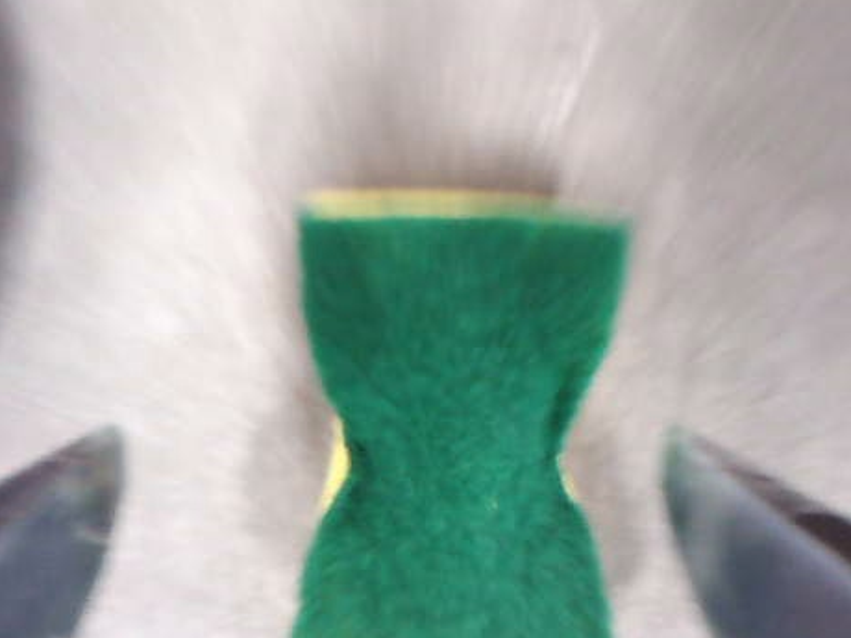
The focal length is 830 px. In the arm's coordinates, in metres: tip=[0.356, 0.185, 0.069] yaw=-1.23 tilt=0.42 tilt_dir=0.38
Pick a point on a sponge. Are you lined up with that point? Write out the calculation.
Sponge: at (461, 307)
Where the gripper would land: (396, 425)
Gap right in the image ≈ 0.013 m
Gap up in the image ≈ 0.024 m
Image right, in the arm's axes = (cos(yaw), sin(yaw)) = (cos(-1.23), sin(-1.23)) = (0.334, -0.942)
Image up, in the arm's axes = (-sin(yaw), cos(yaw)) = (0.942, 0.334)
Move = gap right × image right + gap up × image up = 0.013 × (0.334, -0.942) + 0.024 × (0.942, 0.334) = (0.027, -0.004) m
New position = tip + move = (0.356, 0.185) + (0.027, -0.004) = (0.383, 0.181) m
Distance to move = √(0.027² + (-0.004)²) = 0.027 m
Lined up (within 0.02 m)? 0.027 ≥ 0.02, so no
